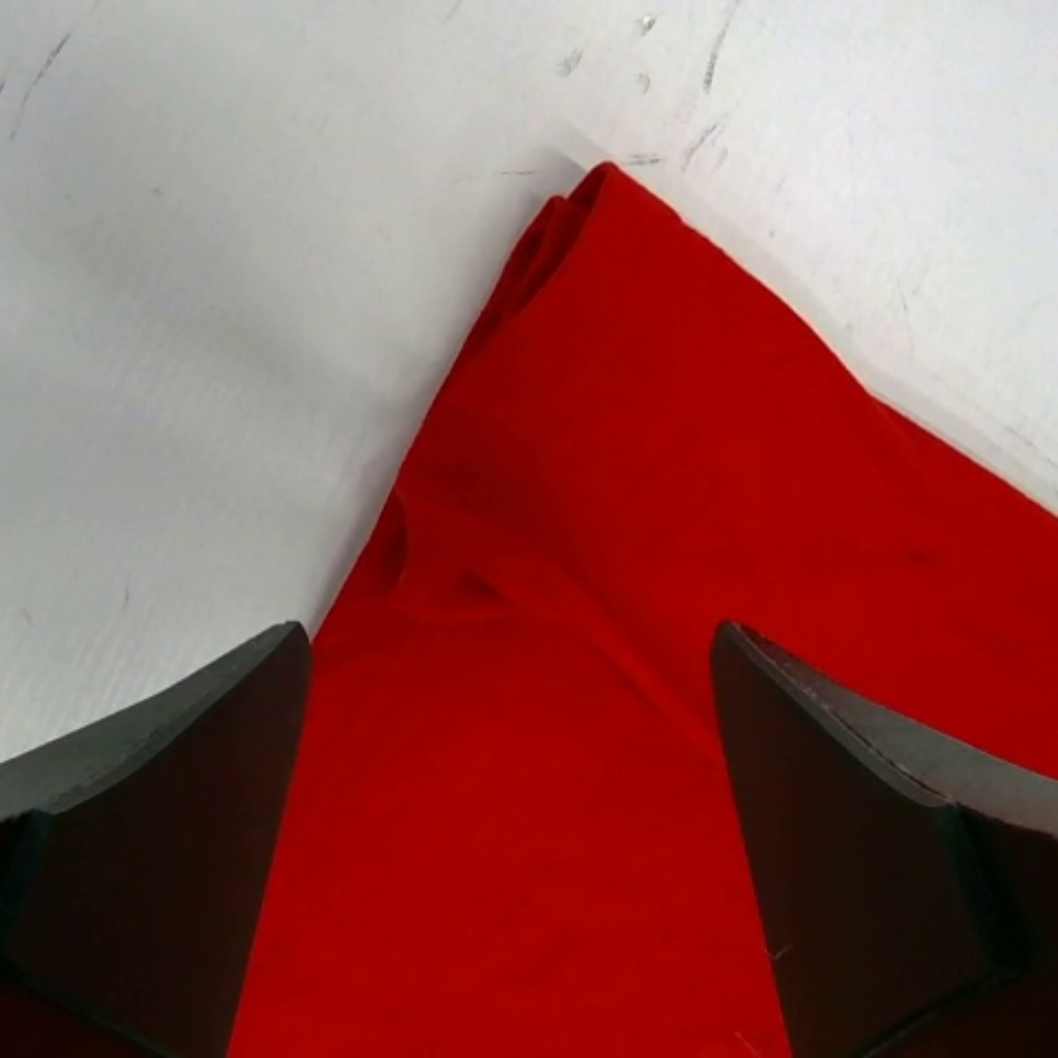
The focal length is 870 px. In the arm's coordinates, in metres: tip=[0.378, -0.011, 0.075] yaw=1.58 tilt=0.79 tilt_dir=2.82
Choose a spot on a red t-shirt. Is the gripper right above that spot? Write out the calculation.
Red t-shirt: pixel (688, 574)
Where the gripper would land: (432, 580)
Error right in the picture ≈ 0.071 m
Error up in the picture ≈ -0.004 m
Picture right, in the arm's axes = (cos(yaw), sin(yaw)) = (cos(1.58), sin(1.58)) = (-0.009, 1.000)
Picture up, in the arm's axes = (-sin(yaw), cos(yaw)) = (-1.000, -0.009)
Move = error right · picture right + error up · picture up = 0.071 · (-0.009, 1.000) + (-0.004) · (-1.000, -0.009) = (0.003, 0.071) m
Goal = tip + move = (0.378, -0.011) + (0.003, 0.071) = (0.381, 0.060) m
Length of the move = √(0.003² + 0.071²) = 0.071 m
Lined up (within 0.02 m)? 0.071 ≥ 0.02, so no
